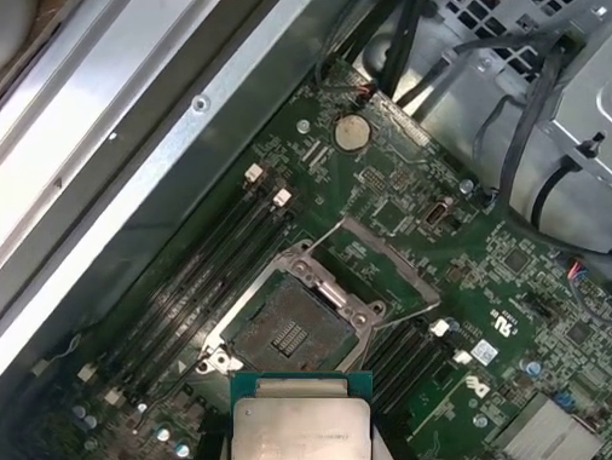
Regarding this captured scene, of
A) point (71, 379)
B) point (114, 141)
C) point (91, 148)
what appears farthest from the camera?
point (91, 148)

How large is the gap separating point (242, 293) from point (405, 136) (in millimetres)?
133

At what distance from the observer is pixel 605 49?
0.21 metres

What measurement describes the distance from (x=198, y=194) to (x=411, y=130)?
130mm

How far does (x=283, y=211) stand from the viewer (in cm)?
28.1

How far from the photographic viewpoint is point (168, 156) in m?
0.13

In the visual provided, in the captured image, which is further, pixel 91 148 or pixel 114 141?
pixel 91 148

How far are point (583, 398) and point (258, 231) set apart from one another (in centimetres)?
22.3

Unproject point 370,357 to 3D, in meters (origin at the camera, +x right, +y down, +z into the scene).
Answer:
(0.038, 0.076, 0.286)

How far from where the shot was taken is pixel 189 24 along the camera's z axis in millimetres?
302

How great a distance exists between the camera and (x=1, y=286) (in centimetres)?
12.7

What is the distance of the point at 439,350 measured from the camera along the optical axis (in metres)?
0.28

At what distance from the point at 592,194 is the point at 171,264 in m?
0.26

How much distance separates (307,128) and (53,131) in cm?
16.4

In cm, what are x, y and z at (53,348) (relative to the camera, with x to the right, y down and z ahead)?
(-13.6, 6.3, 24.6)

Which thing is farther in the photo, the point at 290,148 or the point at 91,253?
the point at 290,148

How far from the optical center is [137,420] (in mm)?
281

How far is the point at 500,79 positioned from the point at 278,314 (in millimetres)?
197

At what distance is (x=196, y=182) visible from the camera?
0.24m

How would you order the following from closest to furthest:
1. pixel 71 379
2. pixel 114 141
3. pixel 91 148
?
pixel 114 141, pixel 71 379, pixel 91 148

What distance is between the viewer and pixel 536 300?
29.0cm

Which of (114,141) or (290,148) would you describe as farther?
(290,148)

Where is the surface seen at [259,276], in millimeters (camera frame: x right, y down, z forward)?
(-28, 28, 282)
